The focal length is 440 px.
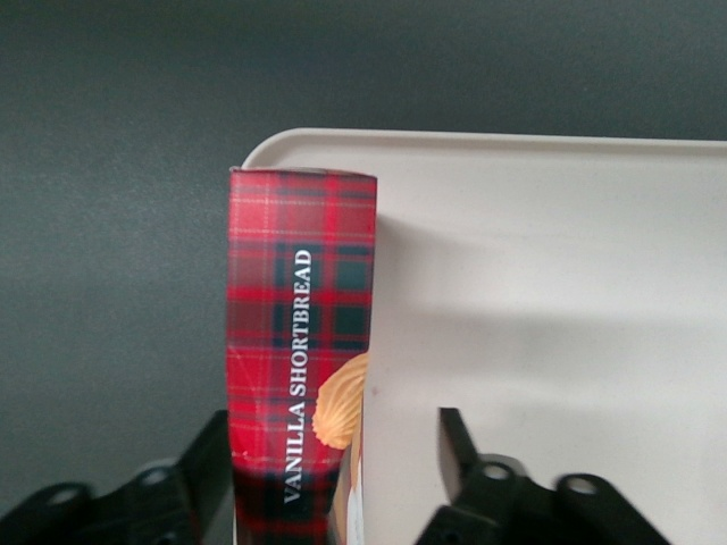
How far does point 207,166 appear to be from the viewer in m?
0.22

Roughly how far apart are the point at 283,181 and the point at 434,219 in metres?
0.13

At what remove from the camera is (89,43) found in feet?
0.71

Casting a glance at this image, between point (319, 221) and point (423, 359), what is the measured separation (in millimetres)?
134

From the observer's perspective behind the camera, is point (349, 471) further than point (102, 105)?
No

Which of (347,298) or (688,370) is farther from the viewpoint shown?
(688,370)

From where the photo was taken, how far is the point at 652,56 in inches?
9.19

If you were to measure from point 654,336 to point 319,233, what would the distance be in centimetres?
21.2

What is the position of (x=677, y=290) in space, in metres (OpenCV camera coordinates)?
(0.168, 0.006, 0.237)

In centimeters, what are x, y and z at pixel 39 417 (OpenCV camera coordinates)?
(-16.3, 6.9, 21.8)

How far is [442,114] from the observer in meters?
0.23

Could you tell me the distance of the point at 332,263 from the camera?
115mm

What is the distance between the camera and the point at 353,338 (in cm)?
11.6

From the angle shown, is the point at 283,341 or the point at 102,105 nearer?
the point at 283,341

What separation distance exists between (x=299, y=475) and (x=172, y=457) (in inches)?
5.47

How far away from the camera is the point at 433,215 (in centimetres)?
22.7

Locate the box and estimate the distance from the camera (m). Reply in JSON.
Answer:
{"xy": [299, 319], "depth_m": 0.115}

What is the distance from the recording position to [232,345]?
0.375ft
